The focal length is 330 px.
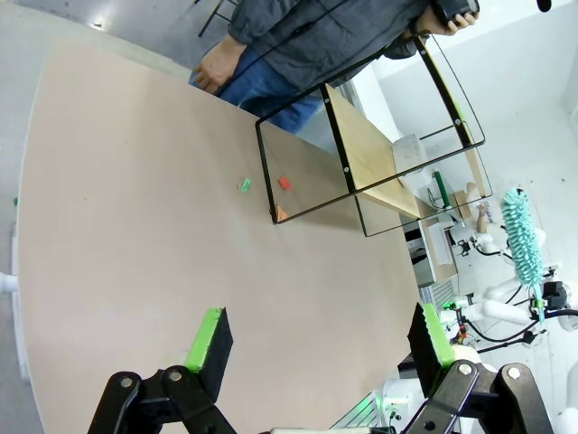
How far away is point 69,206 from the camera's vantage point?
0.933ft

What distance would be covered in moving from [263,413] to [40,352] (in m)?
0.302

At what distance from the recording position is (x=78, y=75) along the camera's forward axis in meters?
0.325

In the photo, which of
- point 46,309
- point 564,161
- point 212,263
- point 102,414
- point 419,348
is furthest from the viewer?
point 564,161

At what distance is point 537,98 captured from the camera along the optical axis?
2575 millimetres

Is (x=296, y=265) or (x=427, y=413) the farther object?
(x=296, y=265)

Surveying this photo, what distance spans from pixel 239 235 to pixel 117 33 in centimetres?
146.7

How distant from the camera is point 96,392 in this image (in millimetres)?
242

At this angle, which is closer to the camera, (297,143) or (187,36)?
(297,143)

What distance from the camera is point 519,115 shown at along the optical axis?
286.5cm

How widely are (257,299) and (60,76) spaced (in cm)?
41.1

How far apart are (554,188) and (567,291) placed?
2.697 metres

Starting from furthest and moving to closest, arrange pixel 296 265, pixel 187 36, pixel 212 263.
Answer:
pixel 187 36, pixel 296 265, pixel 212 263

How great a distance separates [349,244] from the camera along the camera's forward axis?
778mm

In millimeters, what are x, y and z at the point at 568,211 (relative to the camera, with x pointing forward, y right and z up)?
(2466, 2859, 110)

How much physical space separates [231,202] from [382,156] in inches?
13.10

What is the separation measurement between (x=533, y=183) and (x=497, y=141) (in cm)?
63.0

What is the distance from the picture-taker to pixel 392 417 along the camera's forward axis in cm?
90.3

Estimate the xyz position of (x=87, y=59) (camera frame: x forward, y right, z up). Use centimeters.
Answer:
(34.0, -27.0, 21.7)

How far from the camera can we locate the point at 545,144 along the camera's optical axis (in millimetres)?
2673

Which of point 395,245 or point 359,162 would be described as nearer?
point 359,162

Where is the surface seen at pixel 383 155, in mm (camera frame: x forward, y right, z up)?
(657, 198, 140)

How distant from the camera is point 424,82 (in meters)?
2.411
